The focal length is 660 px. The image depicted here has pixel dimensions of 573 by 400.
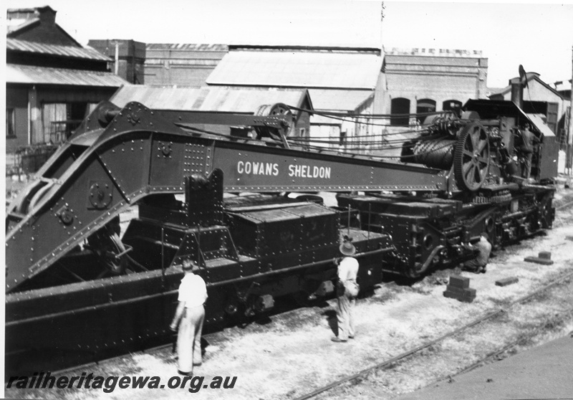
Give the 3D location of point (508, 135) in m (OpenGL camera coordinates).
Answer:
(5.02, 1.47, -14.96)

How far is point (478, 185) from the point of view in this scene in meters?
13.3

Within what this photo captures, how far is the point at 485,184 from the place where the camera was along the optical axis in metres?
13.8

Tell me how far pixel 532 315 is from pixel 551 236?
7.88 meters

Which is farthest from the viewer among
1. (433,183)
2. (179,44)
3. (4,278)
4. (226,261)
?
(179,44)

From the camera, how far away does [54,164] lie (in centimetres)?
780

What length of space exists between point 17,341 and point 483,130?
32.2 ft

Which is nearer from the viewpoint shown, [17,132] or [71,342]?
[71,342]

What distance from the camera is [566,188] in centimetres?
2667

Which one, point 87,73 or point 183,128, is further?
point 87,73

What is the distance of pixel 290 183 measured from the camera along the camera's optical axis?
9.62m

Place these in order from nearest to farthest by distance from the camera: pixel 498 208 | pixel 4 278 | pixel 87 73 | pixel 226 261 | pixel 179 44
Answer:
pixel 4 278, pixel 226 261, pixel 498 208, pixel 87 73, pixel 179 44

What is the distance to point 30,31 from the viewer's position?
1093 cm

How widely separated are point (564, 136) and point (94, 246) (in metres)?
33.8

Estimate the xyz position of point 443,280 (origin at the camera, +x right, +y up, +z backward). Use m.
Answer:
(2.96, -1.52, -12.48)

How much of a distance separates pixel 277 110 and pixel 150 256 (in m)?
3.31

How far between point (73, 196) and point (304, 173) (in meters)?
3.66

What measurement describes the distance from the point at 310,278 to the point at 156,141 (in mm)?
3379

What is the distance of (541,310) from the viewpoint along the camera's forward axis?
11.0m

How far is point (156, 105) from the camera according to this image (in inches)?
1019

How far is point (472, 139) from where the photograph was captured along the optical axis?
12.9 m

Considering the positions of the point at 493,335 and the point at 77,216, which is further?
the point at 493,335

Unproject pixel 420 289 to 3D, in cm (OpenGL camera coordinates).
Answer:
(243, -161, -1192)
